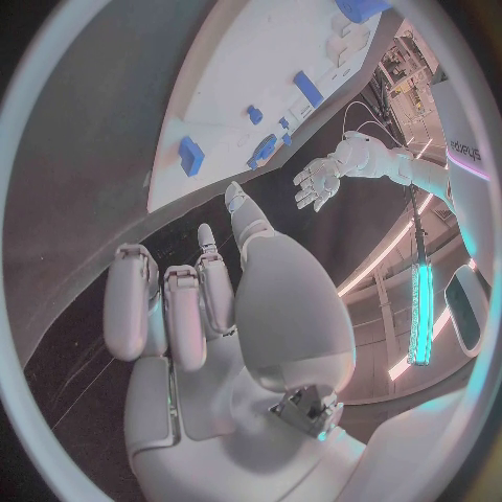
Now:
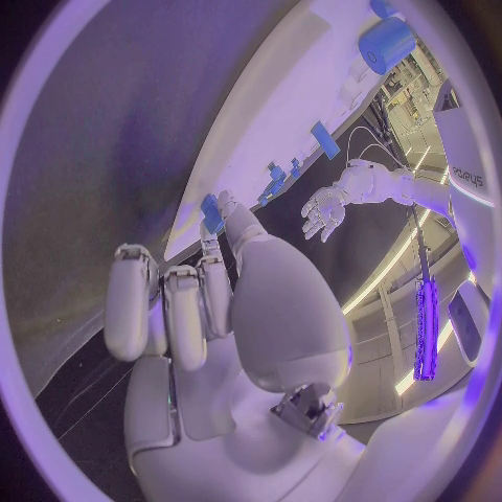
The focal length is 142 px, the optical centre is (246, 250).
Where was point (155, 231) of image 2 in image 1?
[135, 174]
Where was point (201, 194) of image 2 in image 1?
[178, 135]
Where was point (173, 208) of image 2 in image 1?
[151, 150]
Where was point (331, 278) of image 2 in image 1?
[326, 258]
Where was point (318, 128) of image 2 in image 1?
[302, 79]
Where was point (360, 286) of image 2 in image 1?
[355, 268]
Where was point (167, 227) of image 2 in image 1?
[147, 172]
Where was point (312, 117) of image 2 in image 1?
[293, 66]
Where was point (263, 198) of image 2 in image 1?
[252, 162]
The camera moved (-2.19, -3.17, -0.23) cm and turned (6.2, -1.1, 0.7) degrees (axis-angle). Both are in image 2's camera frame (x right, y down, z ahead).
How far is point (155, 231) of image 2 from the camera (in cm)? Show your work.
In image 1: (135, 174)
Lens distortion: too large to triangulate
Depth by eye ≈ 11.2 cm
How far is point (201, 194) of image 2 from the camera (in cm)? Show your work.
In image 1: (178, 135)
Lens distortion: too large to triangulate
Depth by eye ≈ 11.1 cm
